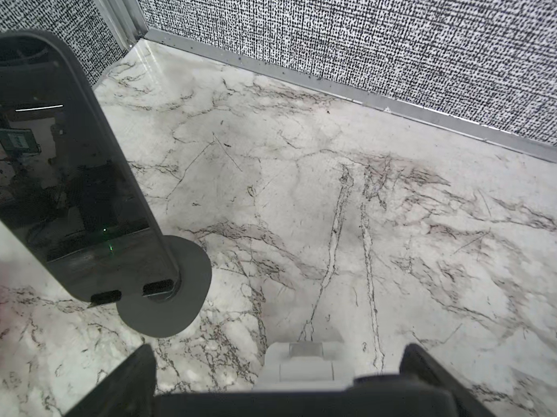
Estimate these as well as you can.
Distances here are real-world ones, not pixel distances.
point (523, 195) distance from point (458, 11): 18 cm.
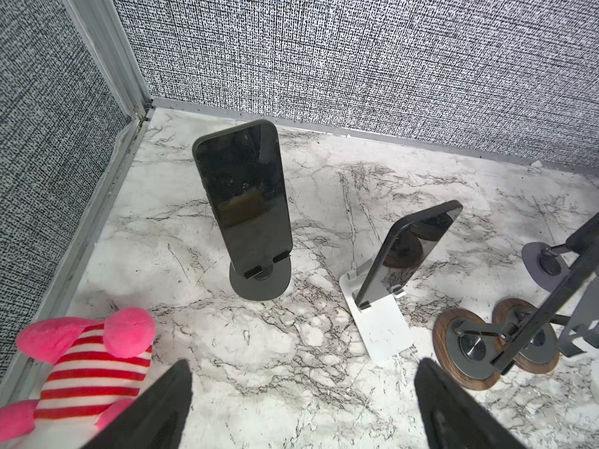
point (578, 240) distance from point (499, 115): 26 cm.
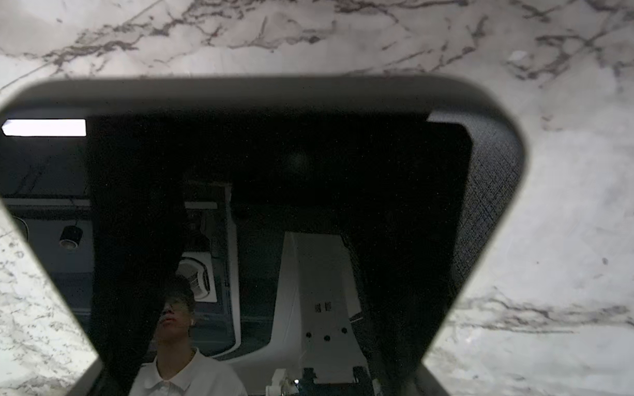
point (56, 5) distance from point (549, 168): 17 cm.
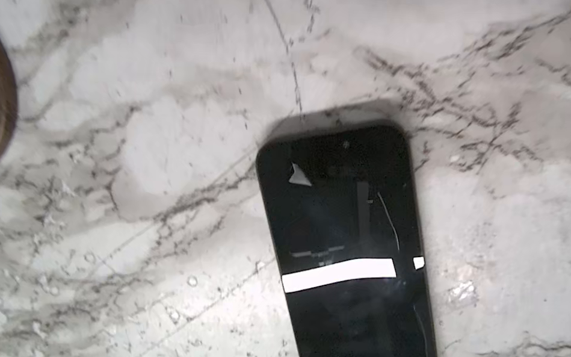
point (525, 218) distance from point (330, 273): 10 cm.
